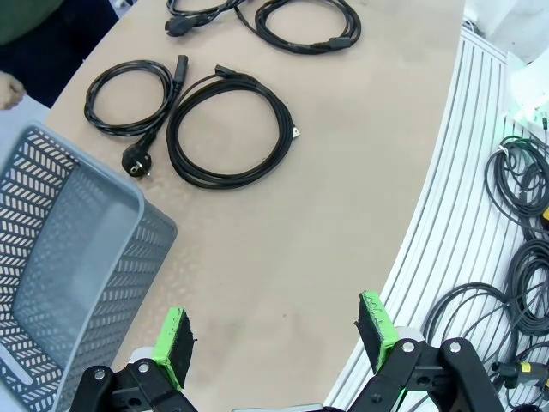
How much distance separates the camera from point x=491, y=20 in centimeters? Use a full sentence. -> In this image, the depth of point x=491, y=20 is roughly 80.1 cm.
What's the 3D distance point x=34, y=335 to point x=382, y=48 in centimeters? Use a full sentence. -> Point x=34, y=335 and point x=382, y=48 sit about 71.1 cm from each other.
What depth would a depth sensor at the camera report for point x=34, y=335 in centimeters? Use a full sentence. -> The range from the camera to point x=34, y=335 is 34.2 cm.
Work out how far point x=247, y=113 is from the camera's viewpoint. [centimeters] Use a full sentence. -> As far as I can tell, point x=247, y=113 is 40.6 cm from the camera.
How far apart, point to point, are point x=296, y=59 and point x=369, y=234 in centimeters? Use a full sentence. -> Between point x=296, y=59 and point x=369, y=234, the distance is 27.8 cm.
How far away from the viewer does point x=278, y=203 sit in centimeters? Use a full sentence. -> Point x=278, y=203 has a depth from the camera of 38.5 cm.
